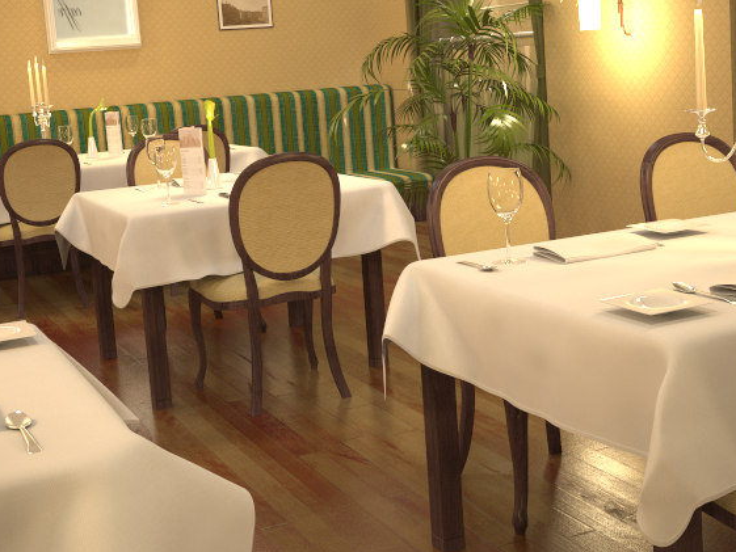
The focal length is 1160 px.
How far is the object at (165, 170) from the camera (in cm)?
449.9
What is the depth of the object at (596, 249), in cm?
288.7
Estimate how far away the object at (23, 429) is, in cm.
173.9
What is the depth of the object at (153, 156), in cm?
512.5
